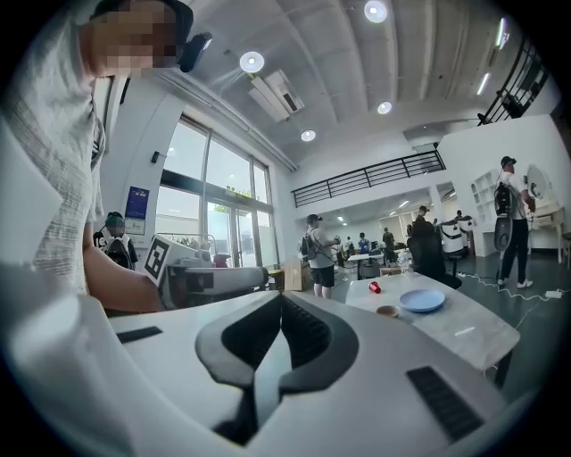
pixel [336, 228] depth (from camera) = 7.03 metres
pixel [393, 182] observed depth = 3.87 metres
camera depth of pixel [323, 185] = 5.20 metres
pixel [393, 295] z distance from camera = 0.66 metres
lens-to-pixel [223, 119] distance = 2.99 metres
